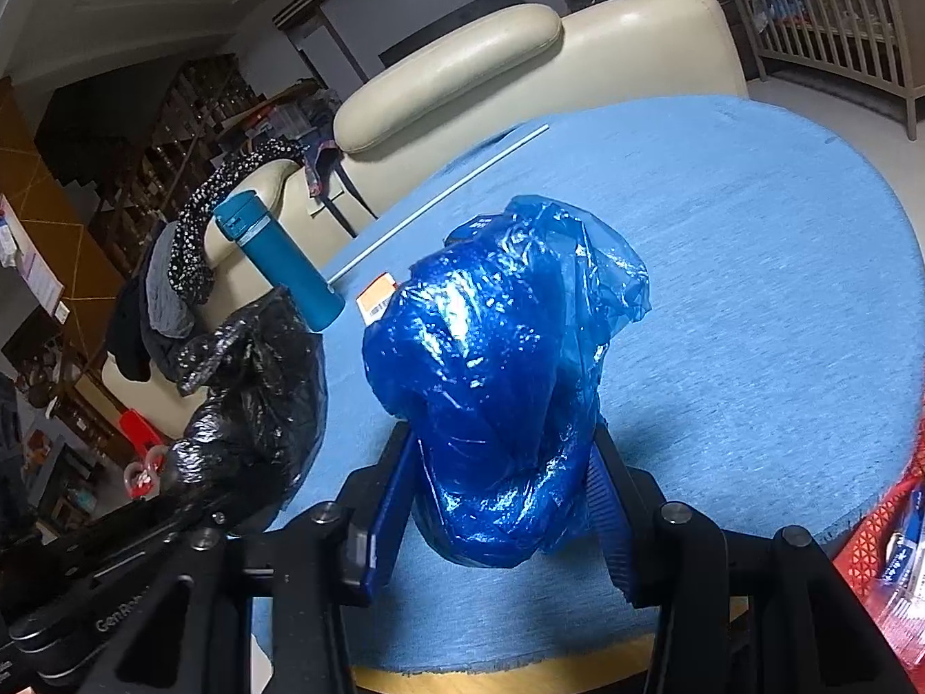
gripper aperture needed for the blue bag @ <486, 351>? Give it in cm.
roughly 5.9 centimeters

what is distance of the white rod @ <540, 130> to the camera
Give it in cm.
roughly 73.6 centimeters

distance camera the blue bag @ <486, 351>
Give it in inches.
roughly 3.3 inches

